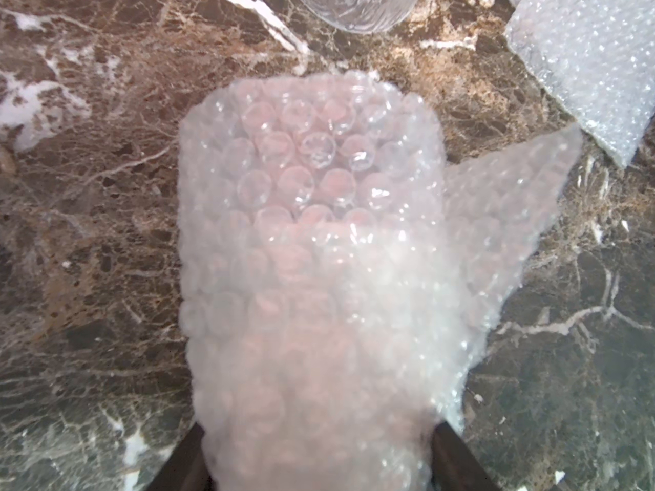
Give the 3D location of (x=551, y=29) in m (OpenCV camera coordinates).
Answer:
(0.150, -0.136, 0.230)

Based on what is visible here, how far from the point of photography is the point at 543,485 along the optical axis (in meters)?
0.202

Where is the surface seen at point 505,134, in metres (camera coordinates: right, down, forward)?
(0.112, -0.066, 0.219)

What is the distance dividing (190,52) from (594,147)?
270 millimetres

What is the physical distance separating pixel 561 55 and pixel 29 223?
0.311 m

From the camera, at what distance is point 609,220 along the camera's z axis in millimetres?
244

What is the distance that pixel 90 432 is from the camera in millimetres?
130

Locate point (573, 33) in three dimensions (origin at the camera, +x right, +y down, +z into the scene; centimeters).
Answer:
(16.9, -13.7, 23.6)

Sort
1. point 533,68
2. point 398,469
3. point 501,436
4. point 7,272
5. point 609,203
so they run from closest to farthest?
point 398,469
point 7,272
point 501,436
point 533,68
point 609,203

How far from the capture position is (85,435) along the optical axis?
130 millimetres

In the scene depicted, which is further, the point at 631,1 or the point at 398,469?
the point at 631,1

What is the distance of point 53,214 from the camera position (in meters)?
0.132

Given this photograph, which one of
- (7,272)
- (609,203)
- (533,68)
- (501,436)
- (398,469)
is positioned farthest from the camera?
(609,203)

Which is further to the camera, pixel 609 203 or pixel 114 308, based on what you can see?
pixel 609 203

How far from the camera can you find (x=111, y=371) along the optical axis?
0.134 meters

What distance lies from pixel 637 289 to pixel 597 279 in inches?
1.58

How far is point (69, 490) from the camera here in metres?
0.127

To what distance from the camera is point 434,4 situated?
0.685 feet

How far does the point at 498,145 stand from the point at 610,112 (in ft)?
0.317

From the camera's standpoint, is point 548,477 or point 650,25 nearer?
point 548,477

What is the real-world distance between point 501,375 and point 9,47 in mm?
274

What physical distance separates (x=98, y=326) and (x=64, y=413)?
0.101 feet

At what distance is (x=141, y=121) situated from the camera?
14.6cm
